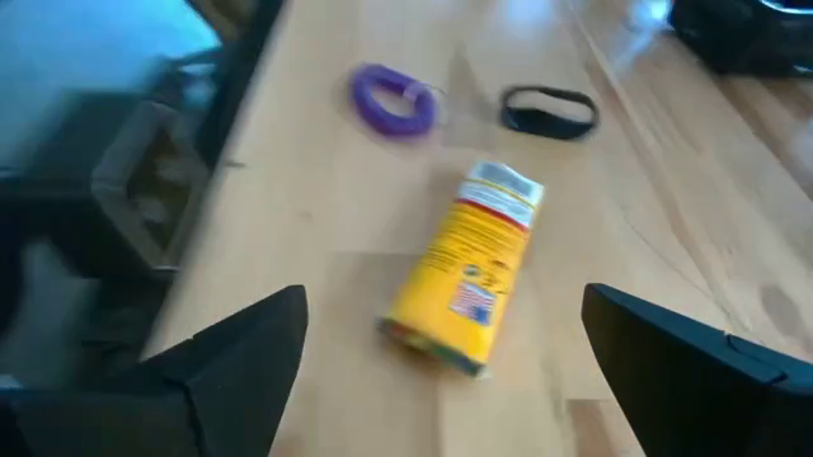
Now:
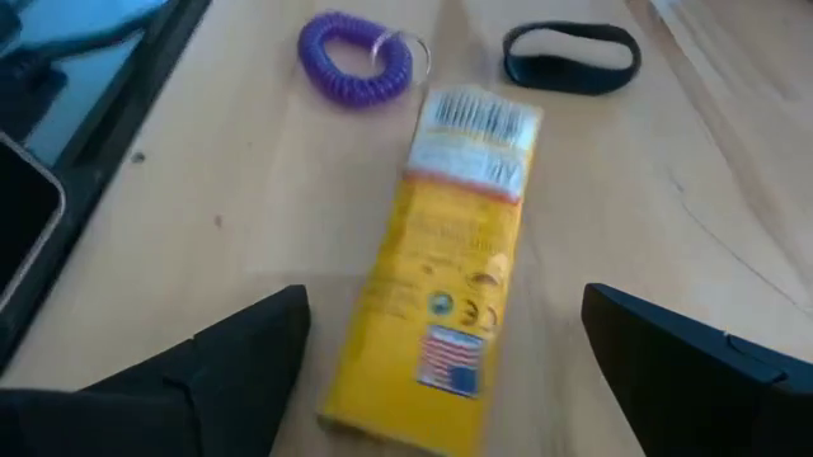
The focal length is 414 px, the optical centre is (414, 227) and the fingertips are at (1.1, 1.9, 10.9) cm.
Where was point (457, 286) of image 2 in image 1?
[483, 264]
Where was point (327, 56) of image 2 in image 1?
[374, 99]
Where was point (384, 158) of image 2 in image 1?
[416, 176]
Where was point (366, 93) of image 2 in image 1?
[404, 128]
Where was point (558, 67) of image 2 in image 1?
[541, 119]
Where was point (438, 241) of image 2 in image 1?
[474, 237]
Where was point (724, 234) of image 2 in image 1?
[655, 242]
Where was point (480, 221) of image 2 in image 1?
[503, 233]
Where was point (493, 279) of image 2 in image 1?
[507, 266]
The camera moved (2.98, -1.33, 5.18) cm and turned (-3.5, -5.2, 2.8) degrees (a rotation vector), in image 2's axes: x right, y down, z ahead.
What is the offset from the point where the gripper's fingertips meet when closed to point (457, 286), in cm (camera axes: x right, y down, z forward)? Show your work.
Same point in image 1: (483, 264)
Lens distortion: small
Without the rotation = (483, 264) rotated by (3.5, 5.2, -2.8) degrees = (523, 235)
Shift in x = 523 − 457 = 66 px
Pixels from centre = 523 − 414 = 109 px
Depth = (focal length × move right − pixels from centre × move ahead) / shift = (414 × 2.98 − 109 × 5.18) / 66 = (1233.72 − 564.62) / 66 = 669.1 / 66 = 10.1 cm
Right of the camera = (x − centre x) × depth / focal length = (457 − 414) × 10.1 / 414 = 1.0 cm
Down from the camera = (y − centre y) × depth / focal length = (286 − 227) × 10.1 / 414 = 1.4 cm
From the fingertips = (right, down, depth) − fingertips = (1.0, 1.4, 10.1) − (1.1, 1.9, 10.9) = (-0.1, -0.5, -0.8) cm
Would closing now pinch that exact spot? yes
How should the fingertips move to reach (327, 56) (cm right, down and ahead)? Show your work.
Same point in image 1: (374, 99)
Lens distortion: small
Without the rotation = (374, 99) rotated by (3.5, 5.2, -2.8) degrees = (404, 73)
Shift in x = 404 − 327 = 77 px
Pixels from centre = 404 − 414 = -10 px
Depth = (focal length × move right − pixels from centre × move ahead) / shift = (414 × 2.98 − (-10) × 5.18) / 77 = (1233.72 − (-51.8)) / 77 = 1285.52 / 77 = 16.7 cm
Right of the camera = (x − centre x) × depth / focal length = (327 − 414) × 16.7 / 414 = -3.5 cm
Down from the camera = (y − centre y) × depth / focal length = (56 − 227) × 16.7 / 414 = -6.9 cm
From the fingertips = (right, down, depth) − fingertips = (-3.5, -6.9, 16.7) − (1.1, 1.9, 10.9) = (-4.6, -8.8, 5.8) cm
Would closing now pinch that exact spot? no
